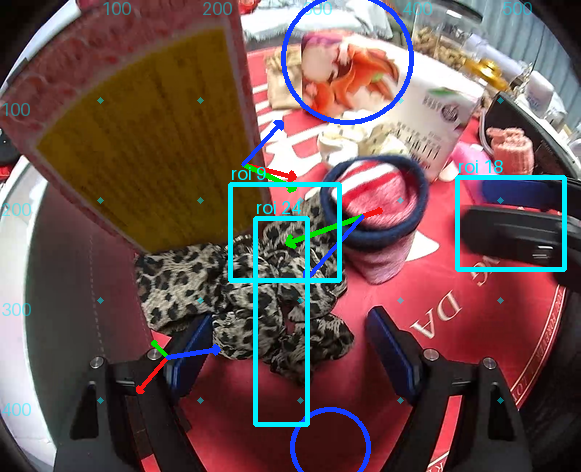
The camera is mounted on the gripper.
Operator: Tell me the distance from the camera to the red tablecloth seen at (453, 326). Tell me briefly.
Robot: Estimated at 11.0cm.
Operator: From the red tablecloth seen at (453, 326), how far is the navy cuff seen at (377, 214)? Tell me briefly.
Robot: roughly 9.9cm
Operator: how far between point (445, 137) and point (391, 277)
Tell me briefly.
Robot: About 10.1cm.
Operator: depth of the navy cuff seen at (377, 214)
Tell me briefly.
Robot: Around 8.1cm.
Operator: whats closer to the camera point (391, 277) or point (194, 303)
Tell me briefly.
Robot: Point (194, 303) is nearer the lens.
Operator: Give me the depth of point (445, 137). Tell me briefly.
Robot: Looks like 10.8cm.
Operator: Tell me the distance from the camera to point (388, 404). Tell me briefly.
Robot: 9.6cm from the camera.
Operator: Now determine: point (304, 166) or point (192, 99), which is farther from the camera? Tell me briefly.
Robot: That would be point (304, 166).
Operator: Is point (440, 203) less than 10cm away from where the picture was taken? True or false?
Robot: false
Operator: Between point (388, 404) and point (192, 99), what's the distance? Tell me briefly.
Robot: Approximately 16.2cm.
